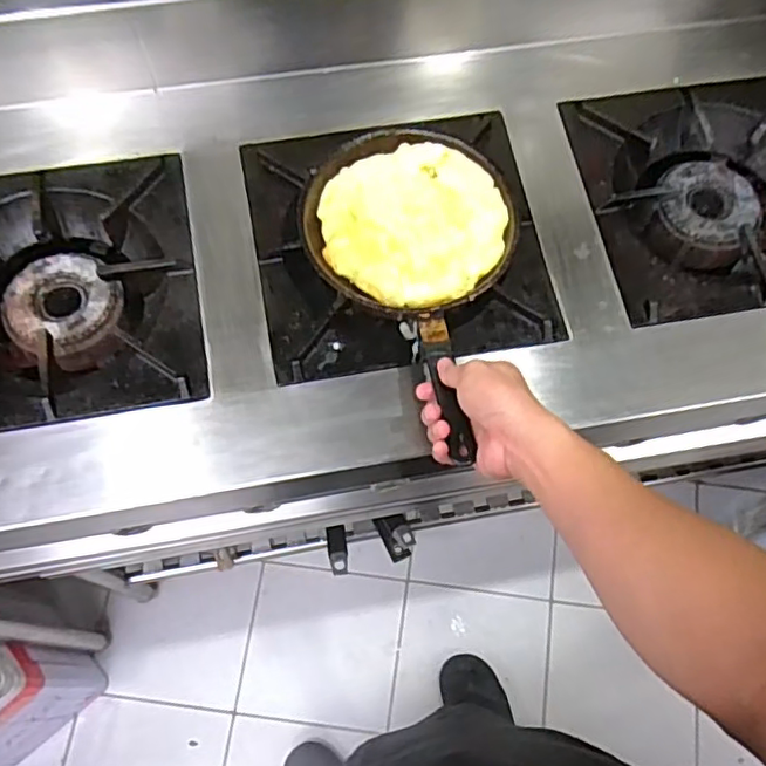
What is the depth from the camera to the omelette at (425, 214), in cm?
69.9
